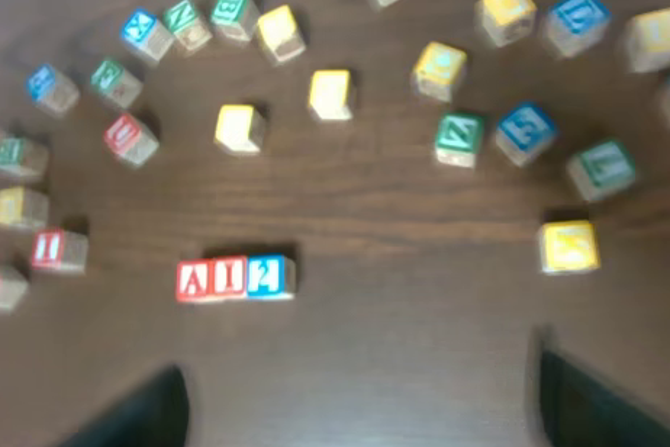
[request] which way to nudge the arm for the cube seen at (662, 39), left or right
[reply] right
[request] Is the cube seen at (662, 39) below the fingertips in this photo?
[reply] no
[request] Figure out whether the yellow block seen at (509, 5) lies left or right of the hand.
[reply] right
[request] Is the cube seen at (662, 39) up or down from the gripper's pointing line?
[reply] up
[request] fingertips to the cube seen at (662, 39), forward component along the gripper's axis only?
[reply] 29.3 cm
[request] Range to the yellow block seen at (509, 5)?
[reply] 36.7 cm
